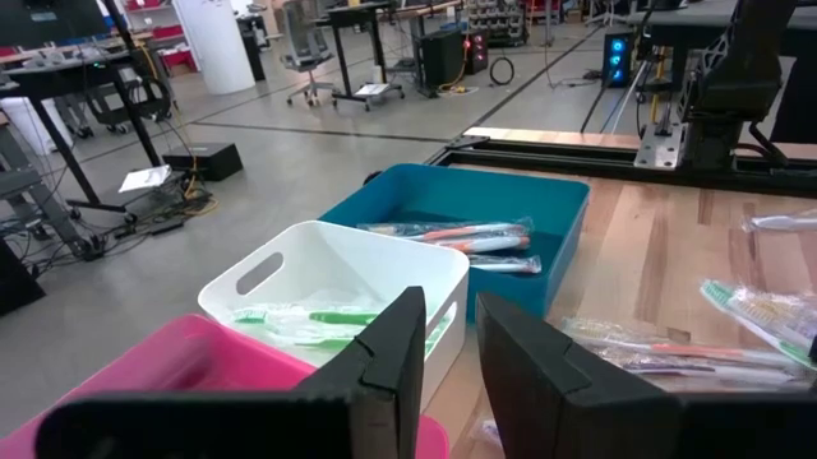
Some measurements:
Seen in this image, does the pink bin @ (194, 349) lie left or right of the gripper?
Left
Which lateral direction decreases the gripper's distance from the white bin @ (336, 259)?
Left
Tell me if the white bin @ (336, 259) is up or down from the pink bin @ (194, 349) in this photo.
Up
